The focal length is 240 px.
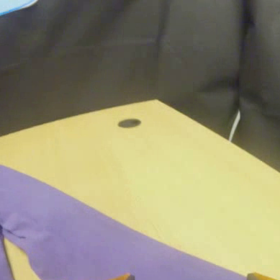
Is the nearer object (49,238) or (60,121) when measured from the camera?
(49,238)

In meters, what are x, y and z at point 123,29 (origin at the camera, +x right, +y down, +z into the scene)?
(-0.063, -0.342, 0.572)

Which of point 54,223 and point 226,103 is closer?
point 54,223

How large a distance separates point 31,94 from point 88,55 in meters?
0.18

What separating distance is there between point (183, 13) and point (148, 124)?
393mm

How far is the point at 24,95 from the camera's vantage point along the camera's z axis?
1.802 feet

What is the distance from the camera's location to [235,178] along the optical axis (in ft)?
1.02

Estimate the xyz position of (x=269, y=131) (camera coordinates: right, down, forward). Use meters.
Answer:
(0.357, -0.037, 0.575)

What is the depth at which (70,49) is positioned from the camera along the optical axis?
0.54 m

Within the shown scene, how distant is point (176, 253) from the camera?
0.661ft

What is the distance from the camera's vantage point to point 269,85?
54.0cm

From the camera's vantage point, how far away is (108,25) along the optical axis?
21.67 inches

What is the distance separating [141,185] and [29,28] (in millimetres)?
515

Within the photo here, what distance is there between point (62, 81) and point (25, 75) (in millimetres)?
109

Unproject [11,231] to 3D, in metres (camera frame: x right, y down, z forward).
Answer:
(-0.173, 0.118, 0.241)

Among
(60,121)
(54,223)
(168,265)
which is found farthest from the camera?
(60,121)

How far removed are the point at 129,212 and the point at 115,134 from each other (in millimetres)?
247

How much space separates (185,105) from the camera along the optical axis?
2.265 feet

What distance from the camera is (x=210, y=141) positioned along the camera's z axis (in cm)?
41.9

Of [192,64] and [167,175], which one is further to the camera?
[192,64]

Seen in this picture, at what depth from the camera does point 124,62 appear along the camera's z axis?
621 mm

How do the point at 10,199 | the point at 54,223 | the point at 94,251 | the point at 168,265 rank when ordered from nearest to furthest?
the point at 168,265, the point at 94,251, the point at 54,223, the point at 10,199

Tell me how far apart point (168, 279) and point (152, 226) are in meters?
0.08
